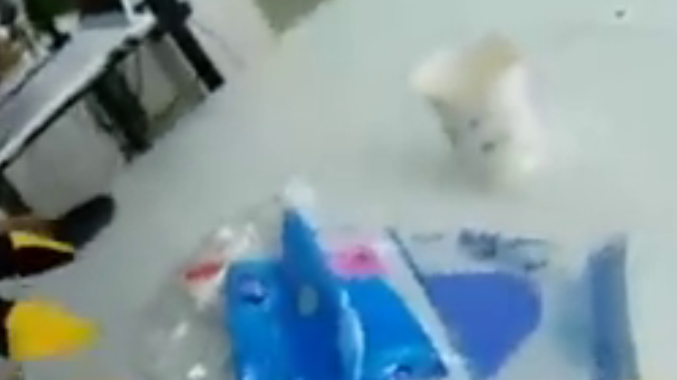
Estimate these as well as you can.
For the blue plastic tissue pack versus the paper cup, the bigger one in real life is the blue plastic tissue pack.
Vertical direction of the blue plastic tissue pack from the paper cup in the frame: down
